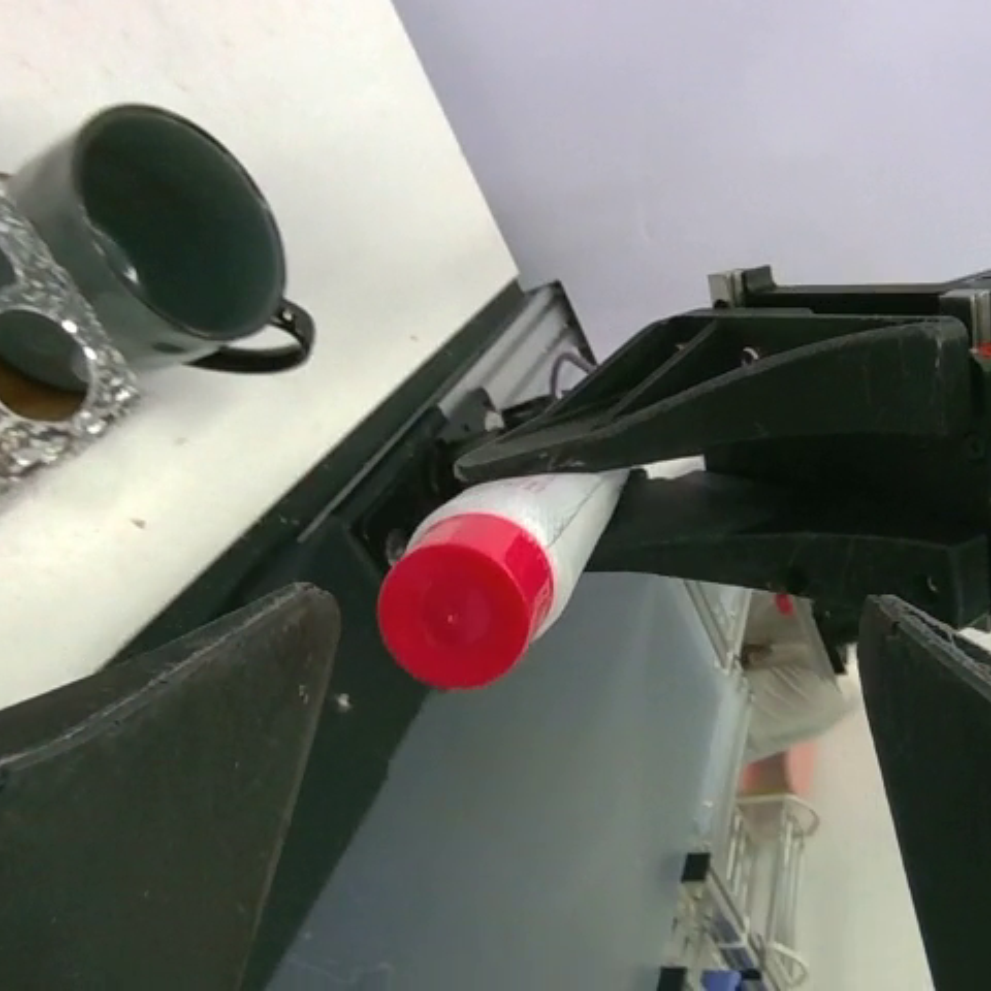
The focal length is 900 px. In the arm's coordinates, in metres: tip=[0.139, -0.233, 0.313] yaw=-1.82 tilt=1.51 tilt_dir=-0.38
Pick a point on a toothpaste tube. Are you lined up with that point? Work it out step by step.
Toothpaste tube: pixel (484, 572)
Spot straight below the gripper: (532, 620)
Offset right in the image: about -0.010 m
Offset up in the image: about 0.005 m
Image right, in the arm's axes = (cos(yaw), sin(yaw)) = (cos(-1.82), sin(-1.82)) = (-0.247, -0.969)
Image up, in the arm's axes = (-sin(yaw), cos(yaw)) = (0.969, -0.247)
Move = offset right * image right + offset up * image up = -0.010 * (-0.247, -0.969) + 0.005 * (0.969, -0.247) = (0.007, 0.008) m
Target = tip + move = (0.139, -0.233) + (0.007, 0.008) = (0.146, -0.225) m
Distance to move = sqrt(0.007^2 + 0.008^2) = 0.011 m
Lined up (within 0.02 m)? 0.011 < 0.02, so yes
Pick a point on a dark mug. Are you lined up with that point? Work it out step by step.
Dark mug: pixel (137, 197)
Spot straight below the gripper: (532, 620)
Offset right in the image: about 0.005 m (as if seen from straight overhead; perspective puts the point's pixel left of the landing spot)
Offset up in the image: about 0.224 m
Image right, in the arm's axes = (cos(yaw), sin(yaw)) = (cos(-1.82), sin(-1.82)) = (-0.247, -0.969)
Image up, in the arm's axes = (-sin(yaw), cos(yaw)) = (0.969, -0.247)
Move = offset right * image right + offset up * image up = 0.005 * (-0.247, -0.969) + 0.224 * (0.969, -0.247) = (0.216, -0.060) m
Target = tip + move = (0.139, -0.233) + (0.216, -0.060) = (0.355, -0.293) m
Distance to move = sqrt(0.216^2 + (-0.060)^2) = 0.224 m
Lined up (within 0.02 m)? 0.224 >= 0.02, so no
